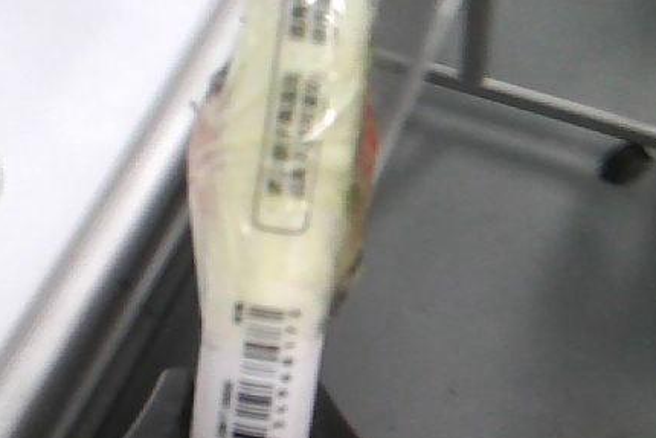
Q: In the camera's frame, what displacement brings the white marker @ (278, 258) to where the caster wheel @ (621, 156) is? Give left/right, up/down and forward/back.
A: Right 57.1 cm, up 8.7 cm, forward 106.4 cm
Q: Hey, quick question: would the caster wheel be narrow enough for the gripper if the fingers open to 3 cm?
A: No
